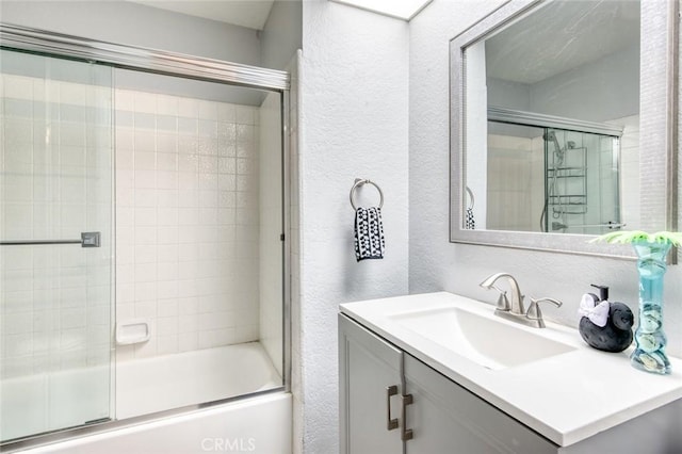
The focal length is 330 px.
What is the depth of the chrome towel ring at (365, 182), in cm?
153.1
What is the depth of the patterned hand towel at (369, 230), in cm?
144.5
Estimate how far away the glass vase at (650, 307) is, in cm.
66.7
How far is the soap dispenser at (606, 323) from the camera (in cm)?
75.3
